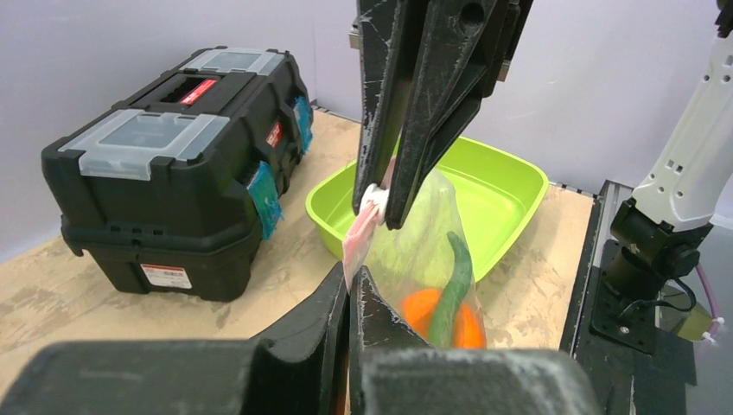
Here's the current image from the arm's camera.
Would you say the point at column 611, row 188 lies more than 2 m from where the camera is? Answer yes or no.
no
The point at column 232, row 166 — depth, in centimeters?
42.5 cm
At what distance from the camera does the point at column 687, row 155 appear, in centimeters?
37.2 cm
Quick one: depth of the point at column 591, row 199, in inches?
27.7 in
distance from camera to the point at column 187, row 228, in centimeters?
39.7 cm
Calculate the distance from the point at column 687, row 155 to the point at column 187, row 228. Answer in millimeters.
522 mm
